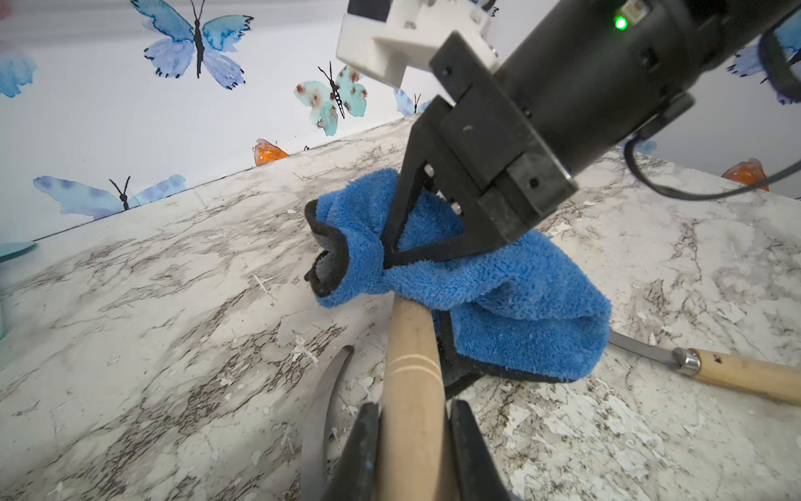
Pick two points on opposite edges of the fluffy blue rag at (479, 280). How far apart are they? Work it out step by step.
True span ≈ 16.9 cm
Opposite edges: (309, 220), (608, 327)
Span in the image = √((608 - 309)² + (327 - 220)²) = 318 px
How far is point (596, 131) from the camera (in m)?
0.093
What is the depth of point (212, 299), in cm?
25.7
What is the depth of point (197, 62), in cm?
37.3
